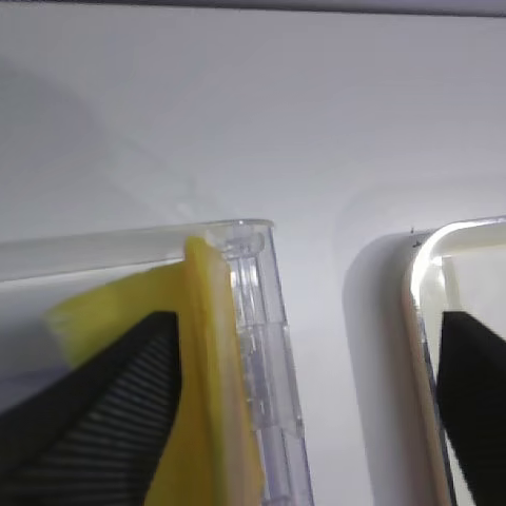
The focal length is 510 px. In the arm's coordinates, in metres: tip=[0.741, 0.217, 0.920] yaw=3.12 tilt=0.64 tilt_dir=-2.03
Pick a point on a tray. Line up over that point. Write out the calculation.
Tray: pixel (419, 254)
Spot straight below the gripper: (243, 341)
Gap right in the picture ≈ 0.068 m
Gap up in the picture ≈ 0.034 m
Picture right, in the arm's axes = (cos(yaw), sin(yaw)) = (cos(3.12), sin(3.12)) = (-1.000, 0.022)
Picture up, in the arm's axes = (-sin(yaw), cos(yaw)) = (-0.022, -1.000)
Move = gap right × picture right + gap up × picture up = 0.068 × (-1.000, 0.022) + 0.034 × (-0.022, -1.000) = (-0.069, -0.033) m
New position = tip + move = (0.741, 0.217) + (-0.069, -0.033) = (0.672, 0.184) m
Distance to move = √((-0.069)² + (-0.033)²) = 0.076 m
Lined up already (within 0.02 m)? 0.076 ≥ 0.02, so no
